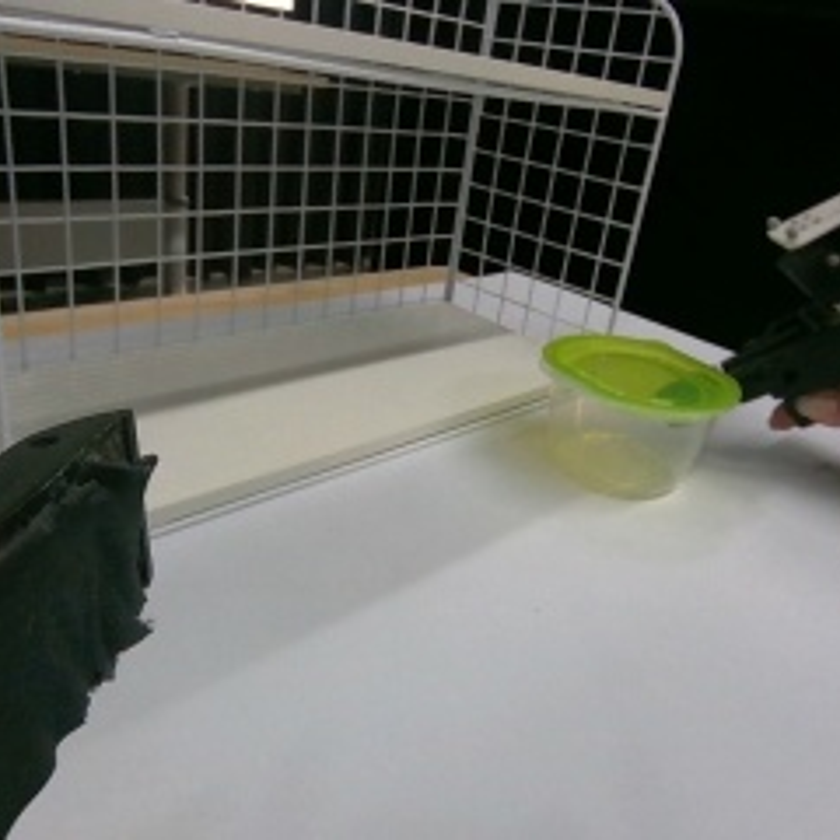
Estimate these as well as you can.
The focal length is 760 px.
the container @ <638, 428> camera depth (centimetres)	39.0
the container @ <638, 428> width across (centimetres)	8.3
